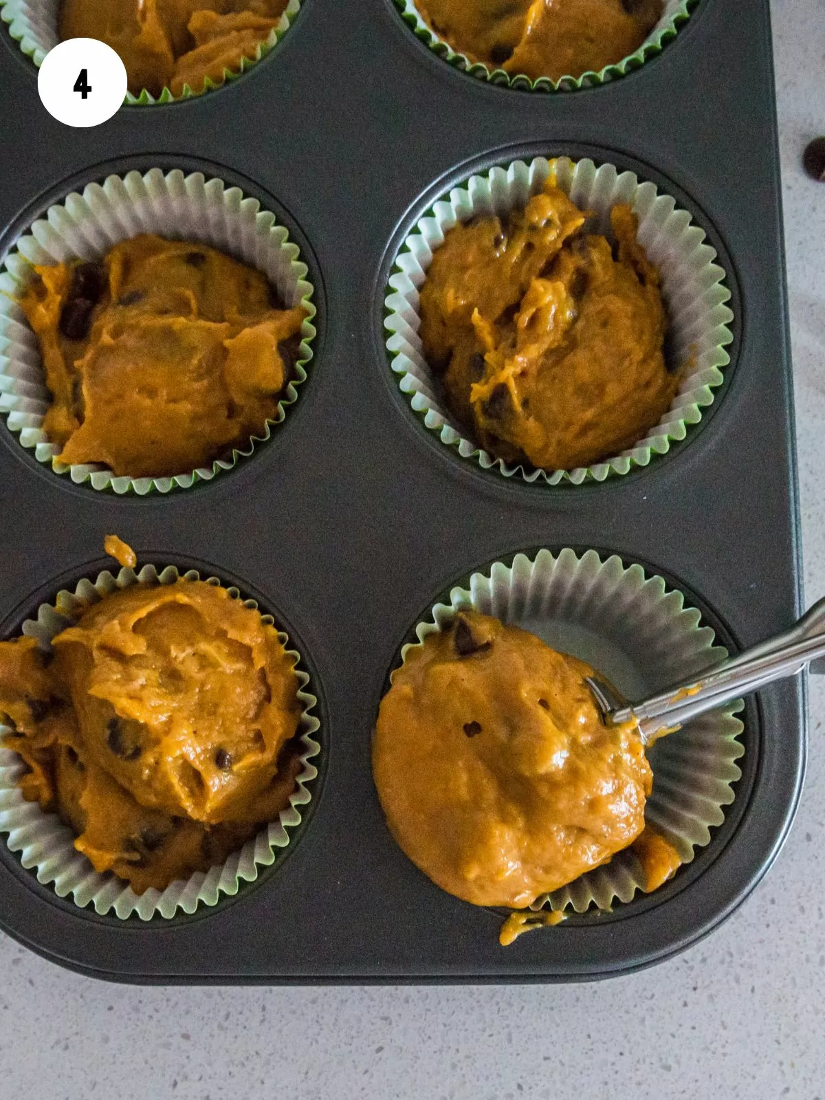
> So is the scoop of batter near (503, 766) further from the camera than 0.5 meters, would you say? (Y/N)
N
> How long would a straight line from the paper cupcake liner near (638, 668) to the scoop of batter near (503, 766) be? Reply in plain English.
Going straight from the paper cupcake liner near (638, 668) to the scoop of batter near (503, 766) covers 0.057 meters.
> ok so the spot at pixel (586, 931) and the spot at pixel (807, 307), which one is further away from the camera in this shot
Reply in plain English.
Between the spot at pixel (586, 931) and the spot at pixel (807, 307), the greater distance from the camera belongs to the spot at pixel (807, 307).
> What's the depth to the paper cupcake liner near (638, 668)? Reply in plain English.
The image puts the paper cupcake liner near (638, 668) at a depth of 0.309 meters.
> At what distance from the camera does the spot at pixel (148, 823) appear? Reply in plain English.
The distance between the lens and the spot at pixel (148, 823) is 0.286 meters.
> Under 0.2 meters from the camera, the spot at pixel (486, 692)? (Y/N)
N
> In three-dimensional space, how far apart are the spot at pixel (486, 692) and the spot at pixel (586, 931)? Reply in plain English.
The segment joining the spot at pixel (486, 692) and the spot at pixel (586, 931) has a length of 0.051 meters.
